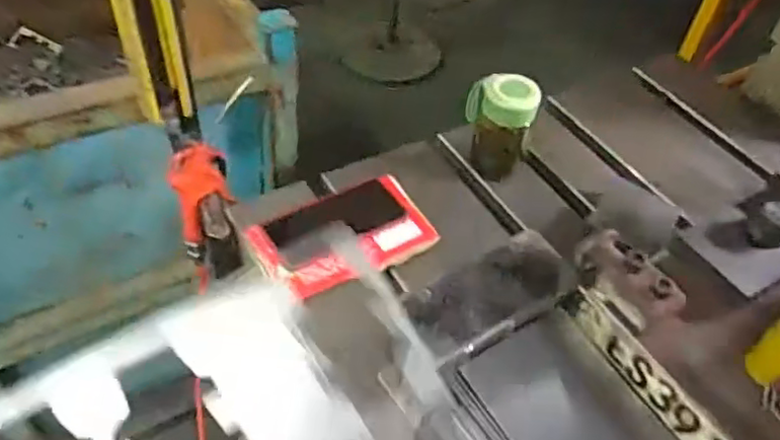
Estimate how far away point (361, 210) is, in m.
0.754
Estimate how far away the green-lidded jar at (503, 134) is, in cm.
84.2
